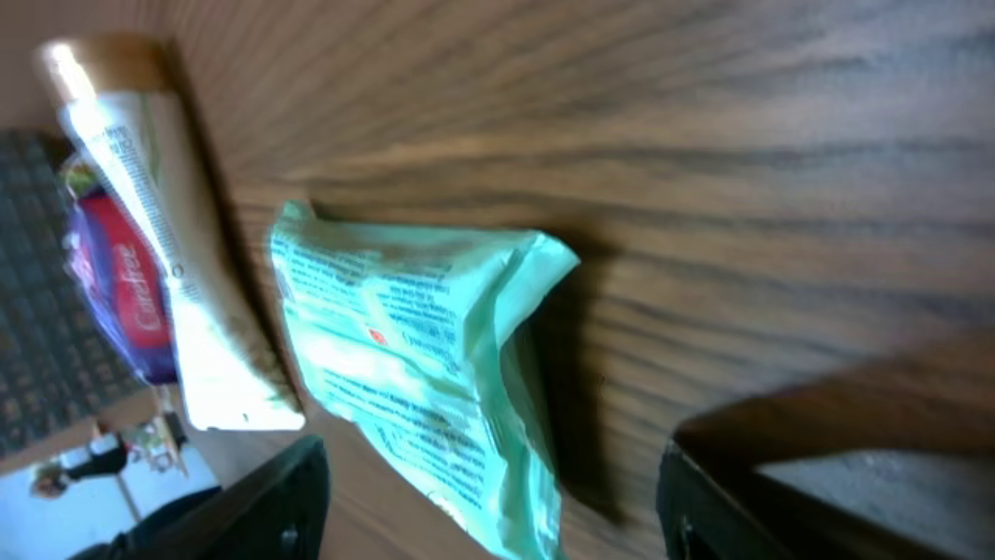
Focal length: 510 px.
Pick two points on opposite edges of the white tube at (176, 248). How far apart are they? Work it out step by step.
Real size ≈ 20.3 cm
Edge pixels: (90, 38), (250, 427)
Size in pixels = √((250 − 90)² + (427 − 38)²) = 421 px
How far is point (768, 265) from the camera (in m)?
0.072
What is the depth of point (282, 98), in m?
0.169
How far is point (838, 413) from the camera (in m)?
0.072
